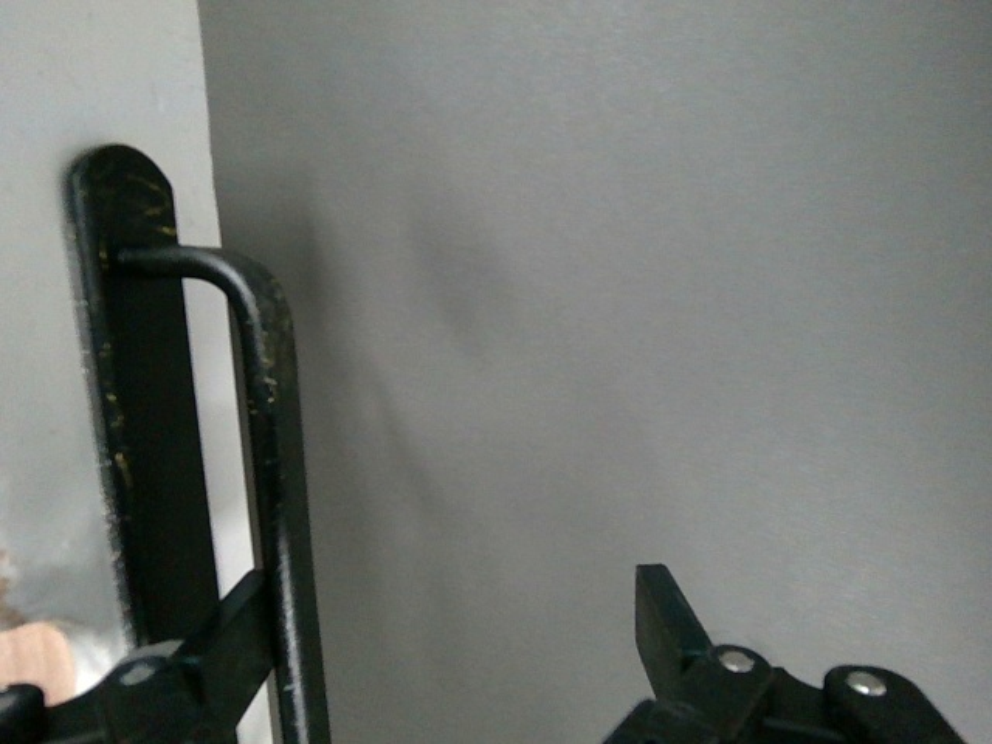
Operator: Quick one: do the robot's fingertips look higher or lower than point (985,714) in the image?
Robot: higher
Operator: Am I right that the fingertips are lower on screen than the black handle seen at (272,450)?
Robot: yes
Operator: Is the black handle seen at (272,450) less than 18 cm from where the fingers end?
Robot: yes
